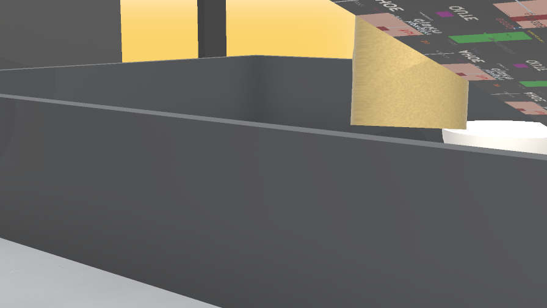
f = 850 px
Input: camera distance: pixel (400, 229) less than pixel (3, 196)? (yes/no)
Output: Yes.
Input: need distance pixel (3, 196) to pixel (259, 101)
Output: Approx. 428 mm.
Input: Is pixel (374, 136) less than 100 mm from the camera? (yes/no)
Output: No.
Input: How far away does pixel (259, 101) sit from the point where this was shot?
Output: Approx. 842 mm.
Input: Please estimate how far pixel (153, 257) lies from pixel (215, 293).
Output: Approx. 39 mm.
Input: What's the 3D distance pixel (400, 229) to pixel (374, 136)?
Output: Approx. 33 mm.
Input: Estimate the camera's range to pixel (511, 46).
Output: Approx. 380 mm.
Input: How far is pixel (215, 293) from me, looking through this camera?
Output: Approx. 342 mm.
